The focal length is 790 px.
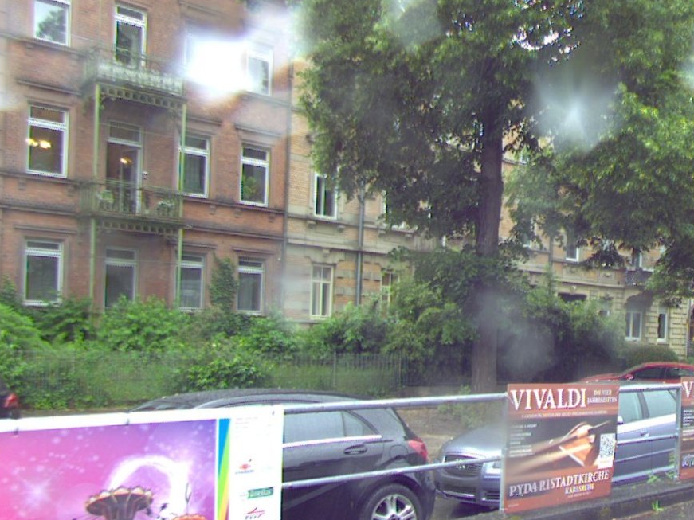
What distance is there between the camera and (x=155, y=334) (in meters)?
23.2

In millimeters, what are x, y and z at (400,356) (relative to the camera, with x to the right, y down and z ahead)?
(1530, 2630, 22382)

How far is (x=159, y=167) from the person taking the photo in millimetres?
26314

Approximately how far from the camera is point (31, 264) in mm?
25140

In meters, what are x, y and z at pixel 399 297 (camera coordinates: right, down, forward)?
(1.61, 1.07, 23.78)

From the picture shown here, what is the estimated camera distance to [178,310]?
23764mm

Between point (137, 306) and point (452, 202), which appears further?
point (137, 306)

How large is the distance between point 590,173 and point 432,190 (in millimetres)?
4730

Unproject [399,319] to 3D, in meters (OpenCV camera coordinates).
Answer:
(1.55, 1.66, 22.99)

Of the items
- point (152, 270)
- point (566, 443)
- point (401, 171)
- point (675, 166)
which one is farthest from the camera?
point (152, 270)

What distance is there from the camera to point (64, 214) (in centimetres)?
2479

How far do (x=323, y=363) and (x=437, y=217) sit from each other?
6392 millimetres

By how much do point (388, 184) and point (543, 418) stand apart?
12.2 meters

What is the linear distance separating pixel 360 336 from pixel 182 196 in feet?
24.3

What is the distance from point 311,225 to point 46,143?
9306 mm

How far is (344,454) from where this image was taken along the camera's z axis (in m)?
6.53

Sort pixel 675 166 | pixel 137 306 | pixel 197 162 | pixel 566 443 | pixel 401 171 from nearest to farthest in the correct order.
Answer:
1. pixel 566 443
2. pixel 675 166
3. pixel 401 171
4. pixel 137 306
5. pixel 197 162

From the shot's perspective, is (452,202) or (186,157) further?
(186,157)

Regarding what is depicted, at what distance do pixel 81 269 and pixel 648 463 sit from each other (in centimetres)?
1976

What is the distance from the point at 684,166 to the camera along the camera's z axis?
11.1 m

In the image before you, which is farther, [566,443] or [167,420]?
[566,443]

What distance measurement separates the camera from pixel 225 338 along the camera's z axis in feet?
81.1

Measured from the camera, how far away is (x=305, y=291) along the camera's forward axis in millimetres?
28797
